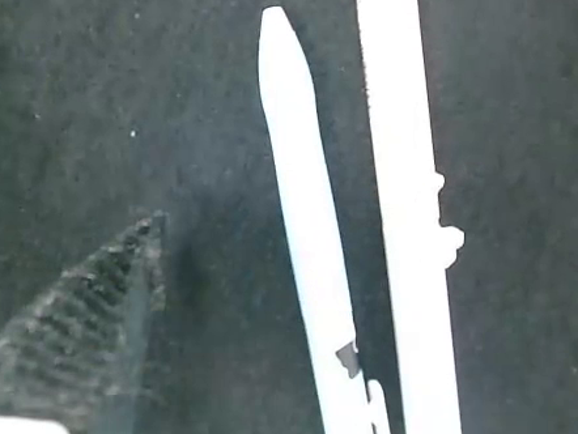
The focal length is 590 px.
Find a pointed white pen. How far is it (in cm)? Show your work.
Location: (302, 205)
Edges: (289, 249), (340, 239)
Size in pixels = √((340 - 289)² + (249 - 239)²) = 52 px
True size ≈ 1.2 cm
Distance = focal length × true size / size in pixels = 590 × 1.2 / 52 = 13.6 cm
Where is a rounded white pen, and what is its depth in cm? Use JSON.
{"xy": [398, 113], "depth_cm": 13.5}
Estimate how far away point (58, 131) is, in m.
0.133
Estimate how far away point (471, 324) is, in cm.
14.3
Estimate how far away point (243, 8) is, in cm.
13.3
